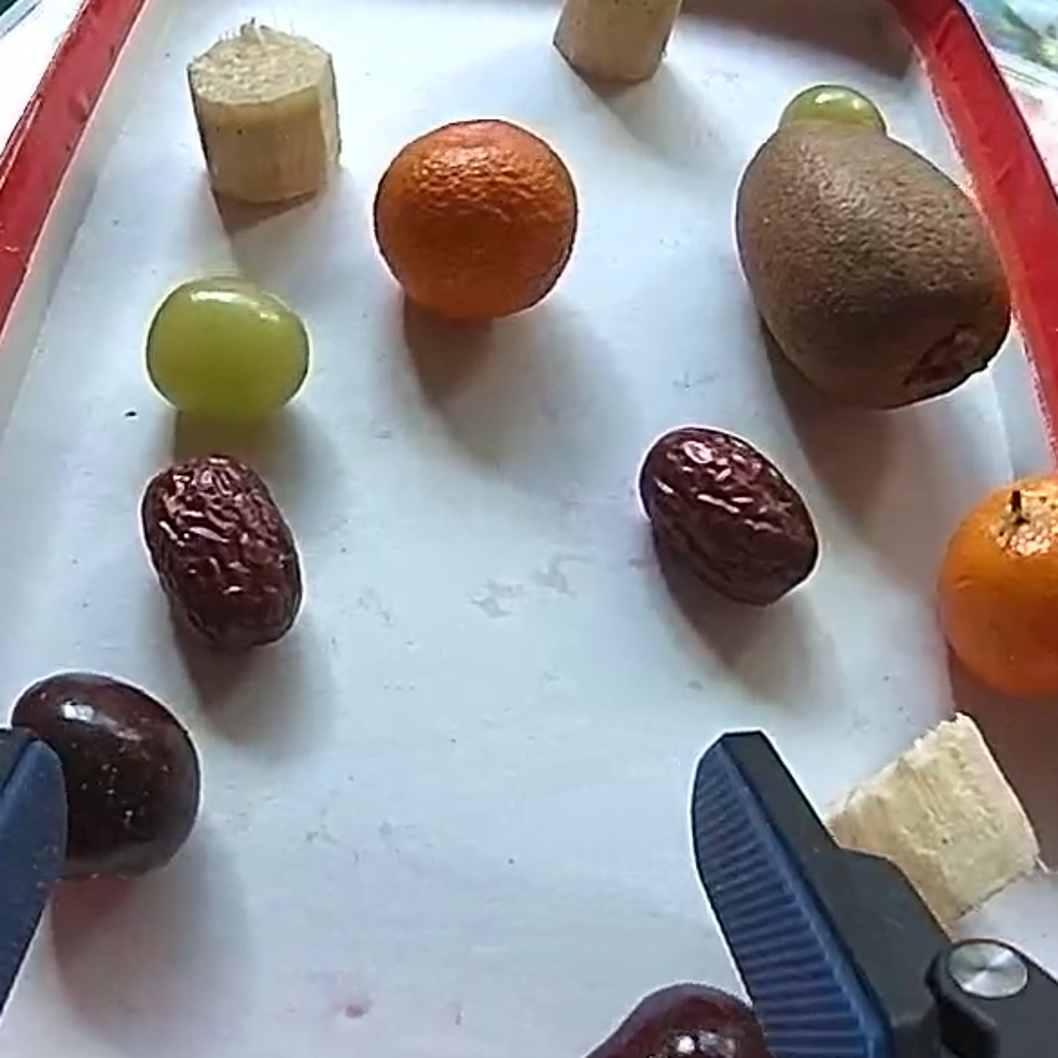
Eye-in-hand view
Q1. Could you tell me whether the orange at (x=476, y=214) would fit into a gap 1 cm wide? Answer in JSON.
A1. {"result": false}

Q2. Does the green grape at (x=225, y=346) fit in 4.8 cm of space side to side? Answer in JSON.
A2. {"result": true}

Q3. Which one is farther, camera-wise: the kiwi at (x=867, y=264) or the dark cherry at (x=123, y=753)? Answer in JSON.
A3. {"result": "kiwi"}

